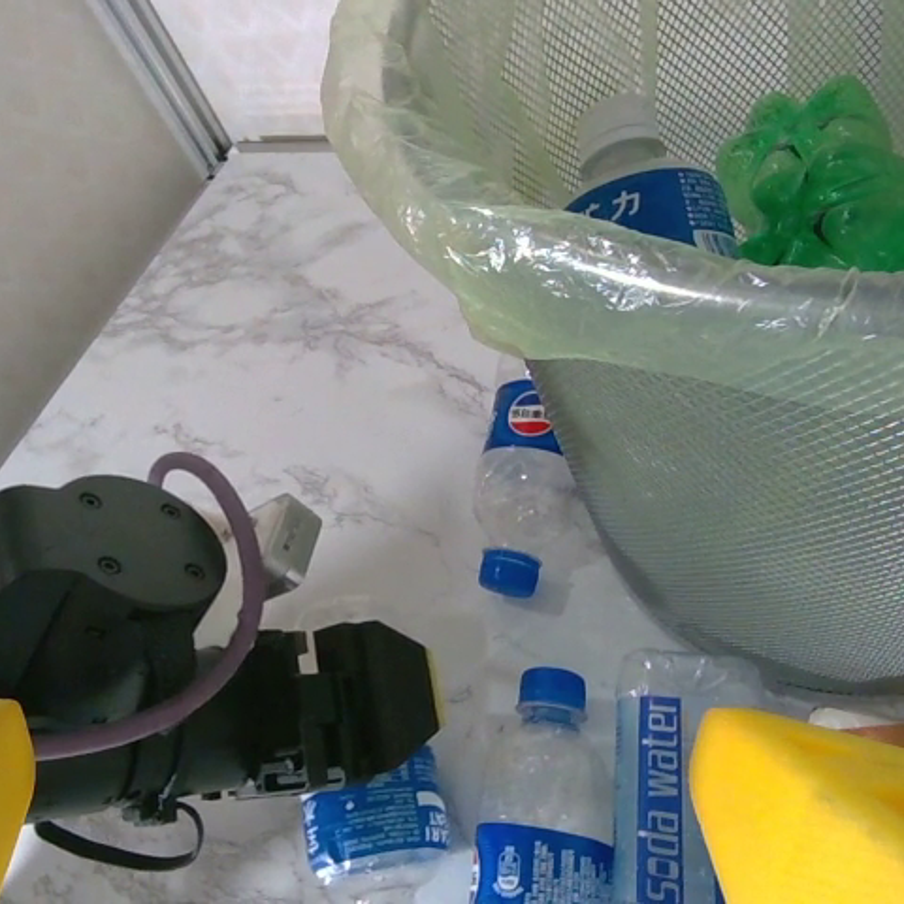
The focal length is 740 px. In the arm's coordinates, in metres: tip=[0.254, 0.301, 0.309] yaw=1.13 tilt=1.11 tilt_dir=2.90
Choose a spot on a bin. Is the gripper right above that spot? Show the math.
Bin: at (565, 255)
Going straight down, the gripper lands: below the picture
Offset right in the picture: about 0.038 m
Offset up in the picture: about 0.085 m
Picture right, in the arm's axes = (cos(yaw), sin(yaw)) = (cos(1.13), sin(1.13)) = (0.427, 0.904)
Picture up, in the arm's axes = (-sin(yaw), cos(yaw)) = (-0.904, 0.427)
Move = offset right * picture right + offset up * picture up = 0.038 * (0.427, 0.904) + 0.085 * (-0.904, 0.427) = (-0.061, 0.071) m
Target = tip + move = (0.254, 0.301) + (-0.061, 0.071) = (0.193, 0.372) m
Length of the move = sqrt((-0.061)^2 + 0.071^2) = 0.094 m
Lined up (within 0.02 m)? 0.094 >= 0.02, so no
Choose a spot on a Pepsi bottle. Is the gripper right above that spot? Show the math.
Pepsi bottle: at (518, 490)
Going straight down, the gripper lands: below the picture
Offset right in the picture: about -0.010 m
Offset up in the picture: about 0.199 m
Picture right, in the arm's axes = (cos(yaw), sin(yaw)) = (cos(1.13), sin(1.13)) = (0.427, 0.904)
Picture up, in the arm's axes = (-sin(yaw), cos(yaw)) = (-0.904, 0.427)
Move = offset right * picture right + offset up * picture up = -0.010 * (0.427, 0.904) + 0.199 * (-0.904, 0.427) = (-0.184, 0.076) m
Target = tip + move = (0.254, 0.301) + (-0.184, 0.076) = (0.070, 0.377) m
Length of the move = sqrt((-0.184)^2 + 0.076^2) = 0.199 m
Lined up (within 0.02 m)? 0.199 >= 0.02, so no
